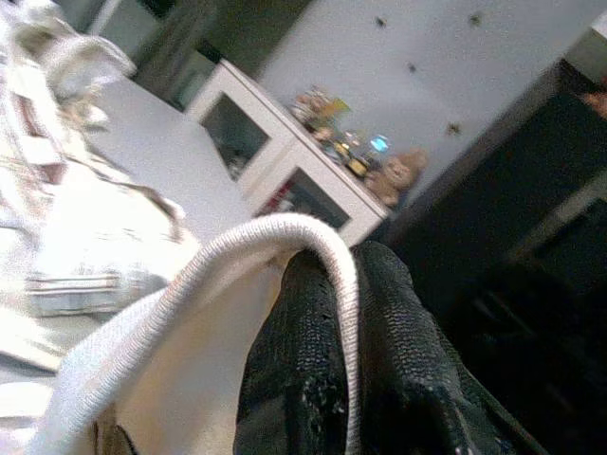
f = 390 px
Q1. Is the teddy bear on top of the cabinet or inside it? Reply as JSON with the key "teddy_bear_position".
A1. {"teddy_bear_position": "on top"}

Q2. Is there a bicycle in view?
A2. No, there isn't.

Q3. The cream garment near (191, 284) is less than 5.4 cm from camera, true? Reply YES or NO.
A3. NO.

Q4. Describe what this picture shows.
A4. A tilted view of a room with pale fabric and a dark gripper or glove-like shape up close, and a white cabinet topped with a teddy bear and other small items in the background.

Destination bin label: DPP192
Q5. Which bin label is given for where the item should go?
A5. The item should go to the bin labelled DPP192.

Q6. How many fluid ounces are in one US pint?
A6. 16 US fluid ounces

